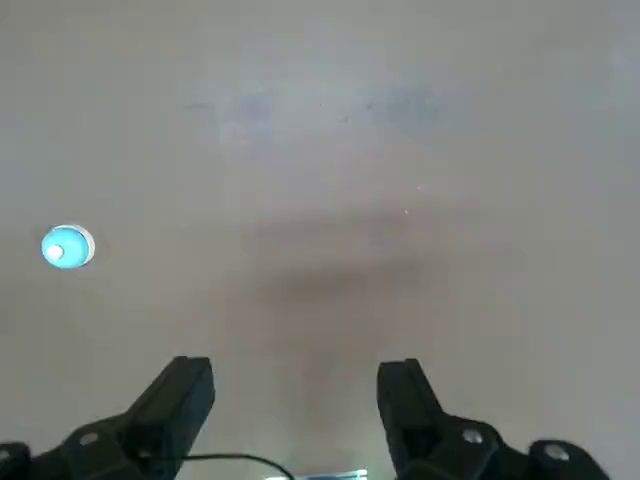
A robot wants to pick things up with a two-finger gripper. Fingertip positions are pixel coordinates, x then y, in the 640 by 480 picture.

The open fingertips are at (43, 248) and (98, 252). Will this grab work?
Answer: Yes

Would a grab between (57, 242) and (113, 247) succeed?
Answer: No

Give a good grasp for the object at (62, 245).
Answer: [[56, 219], [84, 271]]

